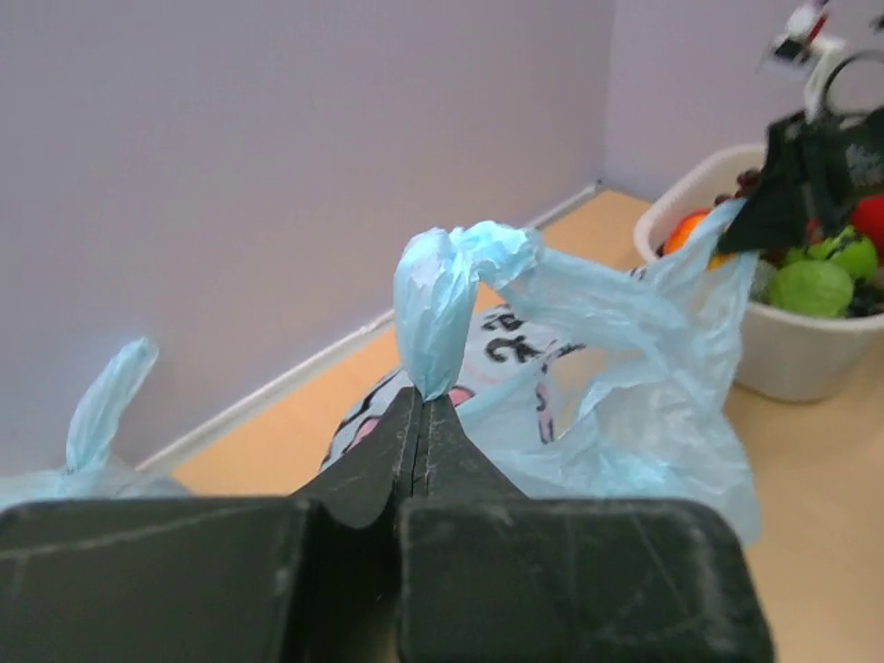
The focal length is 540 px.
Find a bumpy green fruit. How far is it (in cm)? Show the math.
Pixel: (815, 289)
Opposite edges: (808, 315), (813, 260)
Span in the image = √((813 - 808)² + (315 - 260)²) = 55 px
Real span ≈ 5.5 cm
Depth = focal length × real span / span in the image = 540 × 5.5 / 55 = 54.0 cm
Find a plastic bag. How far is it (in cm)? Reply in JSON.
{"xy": [649, 434], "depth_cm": 38.6}
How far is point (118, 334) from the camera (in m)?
0.57
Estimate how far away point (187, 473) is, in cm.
64.2
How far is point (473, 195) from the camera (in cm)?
82.0
